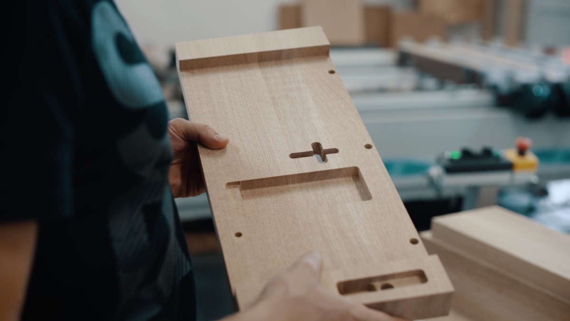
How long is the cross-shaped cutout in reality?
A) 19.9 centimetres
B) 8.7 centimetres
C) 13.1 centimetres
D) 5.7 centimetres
D) 5.7 centimetres

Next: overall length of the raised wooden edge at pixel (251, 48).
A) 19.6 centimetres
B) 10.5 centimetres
A) 19.6 centimetres

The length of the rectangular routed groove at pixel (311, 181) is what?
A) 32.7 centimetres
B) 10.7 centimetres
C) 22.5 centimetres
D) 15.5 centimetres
D) 15.5 centimetres

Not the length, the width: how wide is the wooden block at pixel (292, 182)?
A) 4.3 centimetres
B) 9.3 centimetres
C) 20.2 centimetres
C) 20.2 centimetres

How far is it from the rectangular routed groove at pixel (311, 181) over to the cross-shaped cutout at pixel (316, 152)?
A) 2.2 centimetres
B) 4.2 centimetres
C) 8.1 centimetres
B) 4.2 centimetres

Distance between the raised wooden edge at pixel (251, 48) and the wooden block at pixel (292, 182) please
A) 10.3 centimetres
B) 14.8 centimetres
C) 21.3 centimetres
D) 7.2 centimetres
C) 21.3 centimetres

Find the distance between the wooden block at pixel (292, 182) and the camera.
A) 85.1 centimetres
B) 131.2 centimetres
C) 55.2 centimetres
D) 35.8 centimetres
A) 85.1 centimetres

